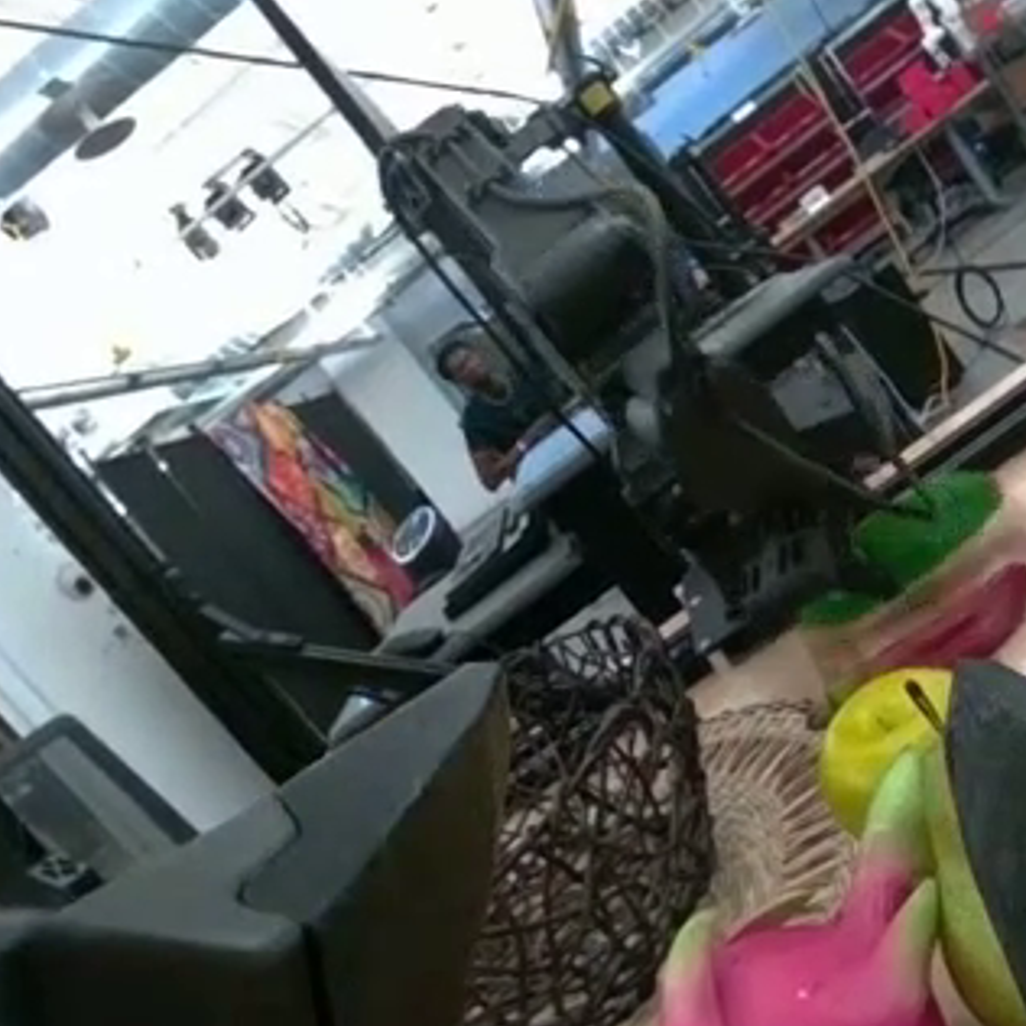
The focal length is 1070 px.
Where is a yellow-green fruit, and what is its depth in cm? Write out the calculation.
Position in the image: (884, 728)
Edge pixels: (825, 800), (932, 670)
Size in the image = √((932 - 825)² + (800 - 670)²) = 168 px
Actual size ≈ 6.7 cm
Depth = focal length · actual size / size in the image = 1070 · 6.7 / 168 = 42.7 cm
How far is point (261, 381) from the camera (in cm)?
469.5
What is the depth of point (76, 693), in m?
3.996
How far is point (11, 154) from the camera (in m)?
3.784
